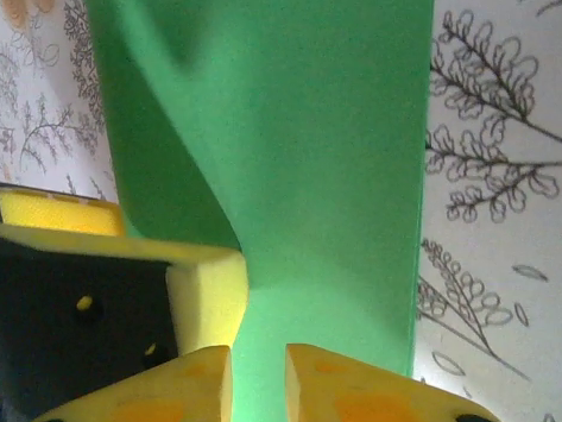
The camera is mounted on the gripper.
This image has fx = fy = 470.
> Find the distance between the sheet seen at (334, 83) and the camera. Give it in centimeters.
It's roughly 9.3 centimeters from the lens.
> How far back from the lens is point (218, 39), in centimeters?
Around 11.3 centimeters.
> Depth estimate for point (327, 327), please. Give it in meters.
Point (327, 327) sits about 0.116 meters away.
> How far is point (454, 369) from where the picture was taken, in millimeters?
Its depth is about 94 millimeters.
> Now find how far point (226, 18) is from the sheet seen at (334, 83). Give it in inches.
Looks like 1.4 inches.
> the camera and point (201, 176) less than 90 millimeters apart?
no
